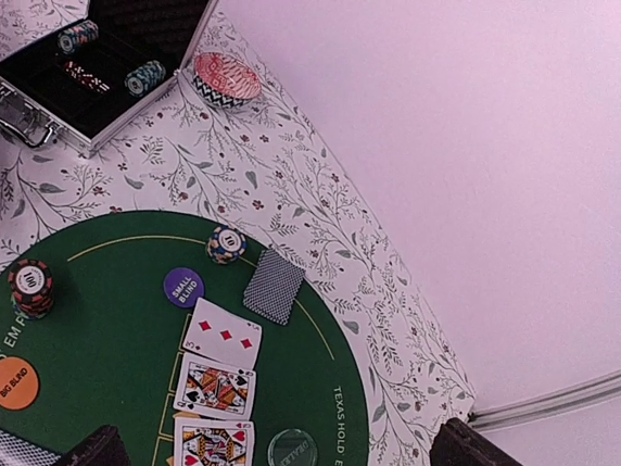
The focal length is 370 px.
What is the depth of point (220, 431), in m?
0.347
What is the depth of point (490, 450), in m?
0.069
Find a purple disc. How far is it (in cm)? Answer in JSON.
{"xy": [182, 285], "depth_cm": 39.9}
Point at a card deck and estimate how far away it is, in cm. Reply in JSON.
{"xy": [214, 390], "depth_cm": 36.3}
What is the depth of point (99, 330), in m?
0.332
